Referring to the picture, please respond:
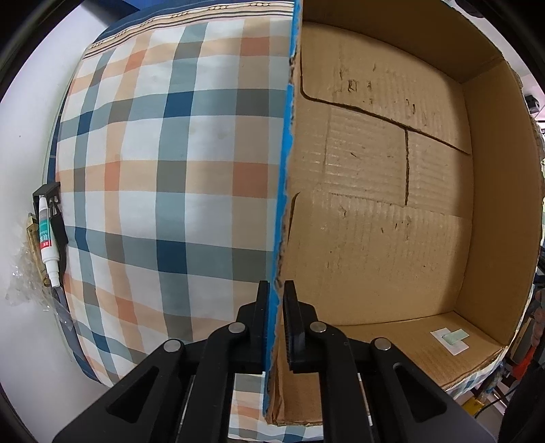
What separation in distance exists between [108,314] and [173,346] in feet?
0.74

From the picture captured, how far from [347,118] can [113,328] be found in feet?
1.19

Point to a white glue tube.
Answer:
[46,242]

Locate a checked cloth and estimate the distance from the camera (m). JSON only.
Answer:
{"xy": [164, 177], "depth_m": 0.171}

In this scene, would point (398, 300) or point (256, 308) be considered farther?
point (398, 300)

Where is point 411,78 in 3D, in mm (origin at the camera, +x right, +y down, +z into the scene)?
(161, -178, 155)

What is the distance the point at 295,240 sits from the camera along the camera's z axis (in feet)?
0.57

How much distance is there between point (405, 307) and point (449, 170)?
0.17 m

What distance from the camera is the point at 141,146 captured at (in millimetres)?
165

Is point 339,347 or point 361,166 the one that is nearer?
point 339,347

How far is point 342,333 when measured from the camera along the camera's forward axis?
0.236 ft

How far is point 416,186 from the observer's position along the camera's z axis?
174 mm

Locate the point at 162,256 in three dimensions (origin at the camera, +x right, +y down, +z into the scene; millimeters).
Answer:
(-107, 25, 180)

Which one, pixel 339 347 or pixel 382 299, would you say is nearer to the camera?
pixel 339 347

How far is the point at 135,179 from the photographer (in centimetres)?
16.9

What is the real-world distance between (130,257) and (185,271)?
0.218ft

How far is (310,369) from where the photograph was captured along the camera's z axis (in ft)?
0.21

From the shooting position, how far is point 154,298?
0.18 m

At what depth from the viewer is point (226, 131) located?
168mm
